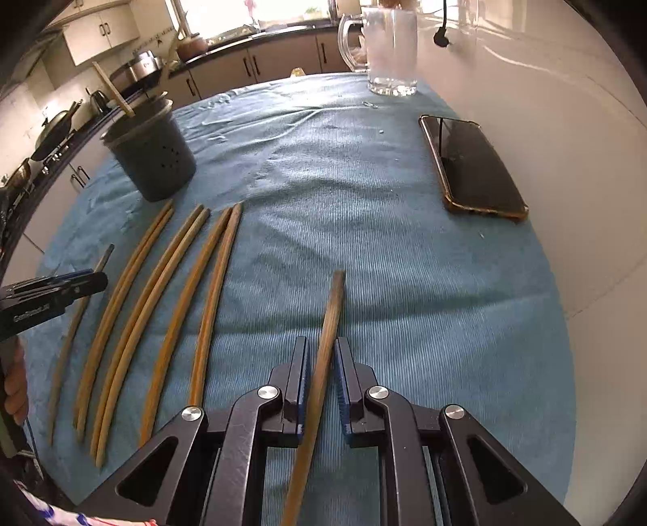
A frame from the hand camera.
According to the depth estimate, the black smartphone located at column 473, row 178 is 170 mm from the camera.
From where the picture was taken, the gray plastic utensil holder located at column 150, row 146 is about 170 mm away.
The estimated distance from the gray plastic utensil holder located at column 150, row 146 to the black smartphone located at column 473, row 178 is 296 mm.
